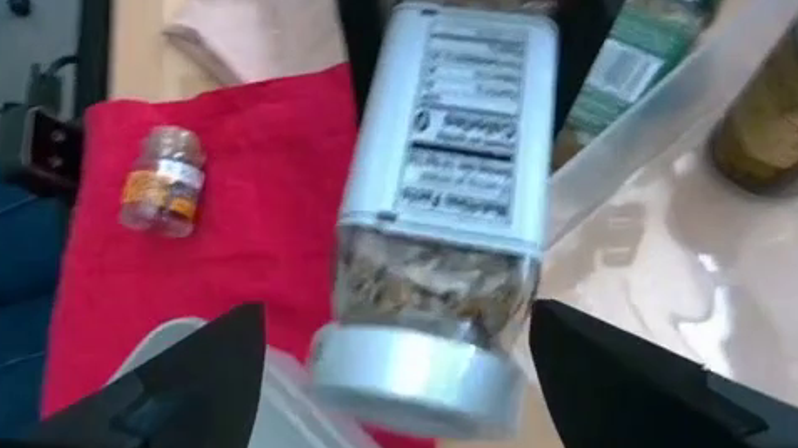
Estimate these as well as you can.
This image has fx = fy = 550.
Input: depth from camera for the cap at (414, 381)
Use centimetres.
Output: I'd estimate 9.4 centimeters.
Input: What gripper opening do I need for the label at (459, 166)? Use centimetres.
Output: About 2.2 centimeters across.
